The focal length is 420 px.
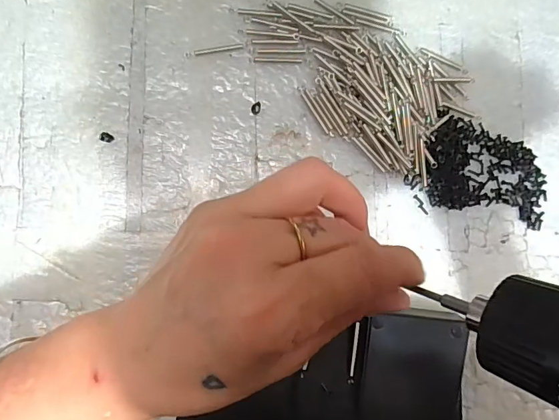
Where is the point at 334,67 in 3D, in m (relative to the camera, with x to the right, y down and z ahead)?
(0.036, -0.092, 0.269)

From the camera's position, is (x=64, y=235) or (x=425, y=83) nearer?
(x=64, y=235)

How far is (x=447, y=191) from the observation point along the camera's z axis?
27.8 centimetres

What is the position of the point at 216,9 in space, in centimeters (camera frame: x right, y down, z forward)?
(-4.0, -12.9, 26.5)

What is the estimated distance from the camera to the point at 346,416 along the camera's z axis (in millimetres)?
240

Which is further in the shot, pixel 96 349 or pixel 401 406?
pixel 401 406

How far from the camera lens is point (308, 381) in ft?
0.793

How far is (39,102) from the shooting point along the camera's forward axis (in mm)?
243

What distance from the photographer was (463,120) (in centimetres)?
28.5

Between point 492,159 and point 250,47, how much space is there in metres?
0.177

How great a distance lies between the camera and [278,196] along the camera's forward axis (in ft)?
0.490

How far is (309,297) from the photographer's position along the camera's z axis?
125mm

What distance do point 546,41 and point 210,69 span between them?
0.775ft

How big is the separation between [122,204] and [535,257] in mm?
271

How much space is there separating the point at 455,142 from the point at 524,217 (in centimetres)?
7.0

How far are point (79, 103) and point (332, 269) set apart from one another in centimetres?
19.8

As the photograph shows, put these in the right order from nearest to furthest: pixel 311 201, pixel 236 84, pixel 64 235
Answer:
pixel 311 201 → pixel 64 235 → pixel 236 84

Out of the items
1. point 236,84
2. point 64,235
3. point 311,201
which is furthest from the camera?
point 236,84

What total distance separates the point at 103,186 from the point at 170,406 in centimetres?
14.3

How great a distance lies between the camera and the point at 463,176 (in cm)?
28.1

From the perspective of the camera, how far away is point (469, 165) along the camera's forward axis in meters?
0.282

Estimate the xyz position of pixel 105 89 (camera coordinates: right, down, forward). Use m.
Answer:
(-0.106, -0.073, 0.250)
